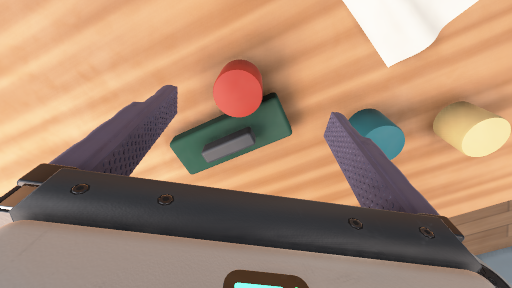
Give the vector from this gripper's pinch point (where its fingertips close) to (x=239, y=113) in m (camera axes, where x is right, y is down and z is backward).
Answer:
(-0.016, -0.005, -0.051)

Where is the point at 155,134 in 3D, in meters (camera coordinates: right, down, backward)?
(-0.065, -0.006, -0.158)

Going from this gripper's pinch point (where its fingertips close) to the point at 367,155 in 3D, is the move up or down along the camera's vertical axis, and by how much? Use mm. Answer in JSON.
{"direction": "down", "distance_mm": 34}

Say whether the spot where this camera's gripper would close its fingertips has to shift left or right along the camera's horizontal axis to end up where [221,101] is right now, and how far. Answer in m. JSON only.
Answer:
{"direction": "left", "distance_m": 0.034}

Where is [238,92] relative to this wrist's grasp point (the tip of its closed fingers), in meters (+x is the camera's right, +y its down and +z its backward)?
(-0.016, -0.025, -0.037)

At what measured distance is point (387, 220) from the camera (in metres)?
0.08

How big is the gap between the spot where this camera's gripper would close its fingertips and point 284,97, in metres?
0.11

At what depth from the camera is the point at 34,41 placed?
0.27 metres

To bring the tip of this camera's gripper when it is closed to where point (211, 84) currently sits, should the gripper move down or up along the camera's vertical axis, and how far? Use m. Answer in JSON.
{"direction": "up", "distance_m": 0.045}

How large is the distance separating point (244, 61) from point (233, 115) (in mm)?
64

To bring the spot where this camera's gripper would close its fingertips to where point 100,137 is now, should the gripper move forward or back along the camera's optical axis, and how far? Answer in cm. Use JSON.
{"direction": "back", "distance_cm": 9.4}

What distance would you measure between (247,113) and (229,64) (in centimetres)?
5.8

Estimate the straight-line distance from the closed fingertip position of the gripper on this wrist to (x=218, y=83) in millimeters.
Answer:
61

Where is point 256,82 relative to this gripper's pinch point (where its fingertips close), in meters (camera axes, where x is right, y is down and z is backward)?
(0.002, -0.034, -0.035)

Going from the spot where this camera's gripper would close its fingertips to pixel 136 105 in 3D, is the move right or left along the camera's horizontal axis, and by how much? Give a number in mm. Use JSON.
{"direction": "left", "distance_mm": 72}

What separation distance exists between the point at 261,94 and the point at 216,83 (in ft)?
0.15

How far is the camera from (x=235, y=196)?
0.254 ft

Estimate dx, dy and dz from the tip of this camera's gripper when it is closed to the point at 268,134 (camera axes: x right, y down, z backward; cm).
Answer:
(1.7, 1.5, -9.0)

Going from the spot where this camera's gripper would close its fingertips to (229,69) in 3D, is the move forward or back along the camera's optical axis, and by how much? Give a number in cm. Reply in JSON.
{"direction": "forward", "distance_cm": 3.1}

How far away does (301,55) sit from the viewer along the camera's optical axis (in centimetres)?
27.7
